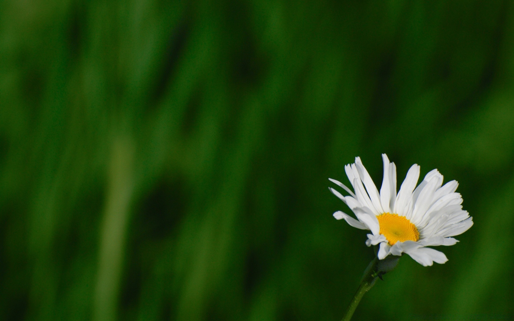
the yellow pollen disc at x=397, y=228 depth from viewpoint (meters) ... 0.14
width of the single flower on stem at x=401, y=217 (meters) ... 0.04
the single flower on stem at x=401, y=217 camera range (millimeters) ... 145
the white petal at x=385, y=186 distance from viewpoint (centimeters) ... 15
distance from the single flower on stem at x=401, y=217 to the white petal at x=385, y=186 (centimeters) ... 1
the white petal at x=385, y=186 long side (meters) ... 0.02
